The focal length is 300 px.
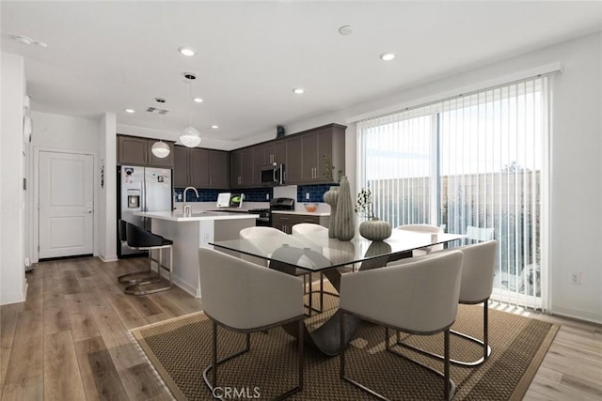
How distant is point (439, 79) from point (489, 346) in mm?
2909

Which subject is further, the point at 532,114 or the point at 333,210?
the point at 532,114

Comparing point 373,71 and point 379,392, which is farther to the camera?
point 373,71

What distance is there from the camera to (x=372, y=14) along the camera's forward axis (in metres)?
2.35

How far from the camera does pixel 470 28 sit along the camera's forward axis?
2547 millimetres

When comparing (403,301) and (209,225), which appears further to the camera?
(209,225)

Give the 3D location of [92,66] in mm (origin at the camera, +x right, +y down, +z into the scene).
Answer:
(-2252, -1454, 3262)

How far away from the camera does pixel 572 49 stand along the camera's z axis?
8.98 feet

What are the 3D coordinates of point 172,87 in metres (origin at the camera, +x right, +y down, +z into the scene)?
(-1.66, -1.46, 3.90)

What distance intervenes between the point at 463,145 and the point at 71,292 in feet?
15.5

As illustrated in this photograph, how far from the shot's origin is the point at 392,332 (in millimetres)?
2389

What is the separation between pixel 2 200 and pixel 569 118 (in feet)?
18.0

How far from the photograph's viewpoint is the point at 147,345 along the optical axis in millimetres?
2162

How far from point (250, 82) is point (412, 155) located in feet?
7.40

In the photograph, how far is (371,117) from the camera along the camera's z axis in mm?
4355

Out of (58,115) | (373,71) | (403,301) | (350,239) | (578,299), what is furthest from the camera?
(58,115)

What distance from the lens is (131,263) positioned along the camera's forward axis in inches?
193

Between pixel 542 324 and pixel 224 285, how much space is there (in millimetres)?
2710

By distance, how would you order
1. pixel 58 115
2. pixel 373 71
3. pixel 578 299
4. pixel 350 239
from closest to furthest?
pixel 350 239
pixel 578 299
pixel 373 71
pixel 58 115

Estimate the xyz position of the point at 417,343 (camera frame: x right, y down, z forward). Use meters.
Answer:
(0.85, 1.05, 2.21)

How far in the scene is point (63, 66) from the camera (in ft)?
10.7

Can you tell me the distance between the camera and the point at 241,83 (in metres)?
3.76

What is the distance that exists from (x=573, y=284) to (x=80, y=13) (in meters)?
4.74
